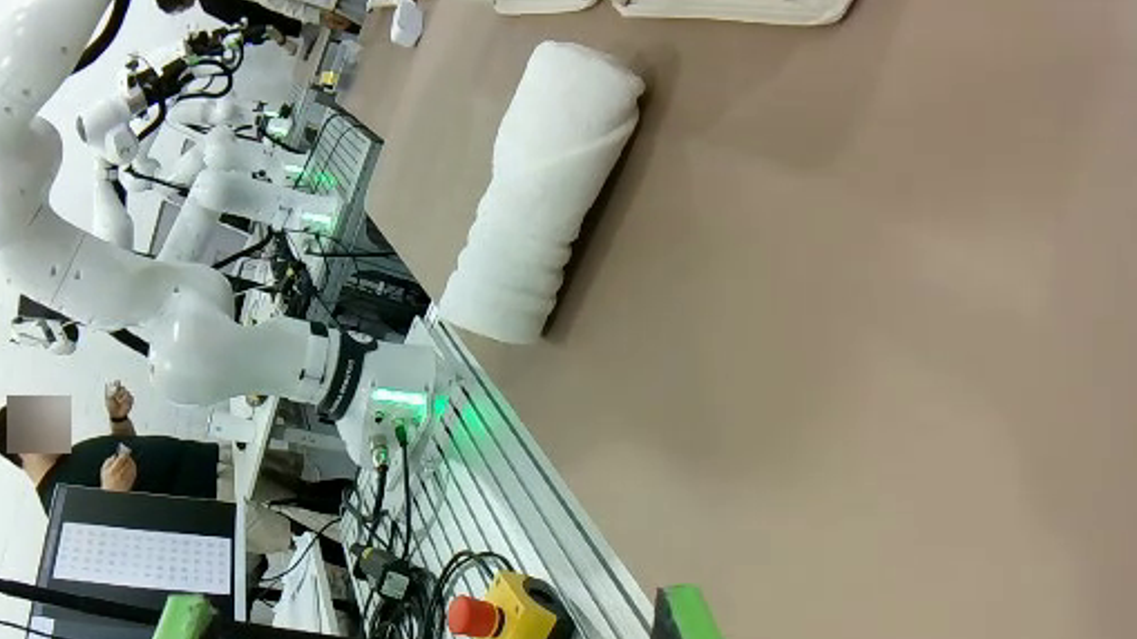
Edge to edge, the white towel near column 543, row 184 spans 2.8 inches.
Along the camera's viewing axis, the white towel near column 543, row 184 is 21.0 inches out.
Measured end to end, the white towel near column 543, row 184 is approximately 8.6 inches.
